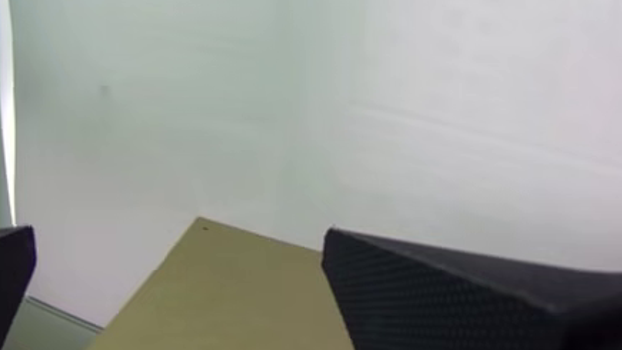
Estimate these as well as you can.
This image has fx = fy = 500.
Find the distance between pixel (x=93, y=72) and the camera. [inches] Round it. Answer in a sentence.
The range from the camera to pixel (x=93, y=72) is 28 inches.
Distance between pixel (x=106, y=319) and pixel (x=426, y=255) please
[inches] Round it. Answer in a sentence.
Taking depth into account, pixel (x=106, y=319) and pixel (x=426, y=255) are 40 inches apart.
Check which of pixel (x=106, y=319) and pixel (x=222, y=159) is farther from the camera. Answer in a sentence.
Depth comparison of pixel (x=106, y=319) and pixel (x=222, y=159): the farther is pixel (x=106, y=319).
